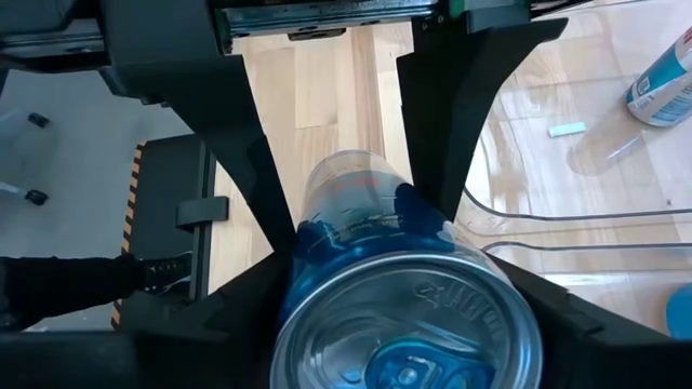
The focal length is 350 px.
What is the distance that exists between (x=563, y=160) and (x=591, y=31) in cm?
15.1

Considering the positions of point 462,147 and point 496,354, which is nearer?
point 496,354

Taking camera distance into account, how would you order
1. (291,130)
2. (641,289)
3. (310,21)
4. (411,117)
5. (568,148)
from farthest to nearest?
1. (291,130)
2. (568,148)
3. (641,289)
4. (411,117)
5. (310,21)

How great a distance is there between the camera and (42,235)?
1.44 meters

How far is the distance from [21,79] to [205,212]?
2138 millimetres

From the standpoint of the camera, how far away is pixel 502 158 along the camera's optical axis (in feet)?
1.10

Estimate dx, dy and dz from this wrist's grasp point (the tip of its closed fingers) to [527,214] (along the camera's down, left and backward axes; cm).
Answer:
(-0.3, -15.1, -20.5)

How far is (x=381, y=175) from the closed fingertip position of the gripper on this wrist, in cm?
2.8

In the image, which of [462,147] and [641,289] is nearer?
[462,147]

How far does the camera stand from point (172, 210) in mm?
1337

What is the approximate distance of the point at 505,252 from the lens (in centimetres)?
30.7

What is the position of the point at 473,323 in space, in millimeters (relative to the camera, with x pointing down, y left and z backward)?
(26, -25, -70)

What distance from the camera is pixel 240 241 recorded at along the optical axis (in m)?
0.35

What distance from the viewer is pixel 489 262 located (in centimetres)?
7.2

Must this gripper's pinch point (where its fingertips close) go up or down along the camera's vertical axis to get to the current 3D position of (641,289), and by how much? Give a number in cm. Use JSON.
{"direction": "down", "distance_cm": 5.6}

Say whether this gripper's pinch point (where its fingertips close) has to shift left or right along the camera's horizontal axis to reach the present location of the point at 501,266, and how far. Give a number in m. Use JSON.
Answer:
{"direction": "right", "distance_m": 0.029}

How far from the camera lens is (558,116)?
33.8 centimetres

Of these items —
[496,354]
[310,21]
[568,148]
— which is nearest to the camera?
[496,354]

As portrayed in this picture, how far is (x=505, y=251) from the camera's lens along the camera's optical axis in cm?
30.8

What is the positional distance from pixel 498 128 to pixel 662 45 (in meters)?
0.18

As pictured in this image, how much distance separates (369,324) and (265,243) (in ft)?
0.95

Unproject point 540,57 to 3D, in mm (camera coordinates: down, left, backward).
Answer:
(-145, -199, -360)

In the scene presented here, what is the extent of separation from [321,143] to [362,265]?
314mm

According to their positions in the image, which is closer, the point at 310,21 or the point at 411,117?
the point at 310,21

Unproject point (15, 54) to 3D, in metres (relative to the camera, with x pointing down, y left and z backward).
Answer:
(-0.028, 0.064, -0.067)

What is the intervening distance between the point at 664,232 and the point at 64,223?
6.049 ft

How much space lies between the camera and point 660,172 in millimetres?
306
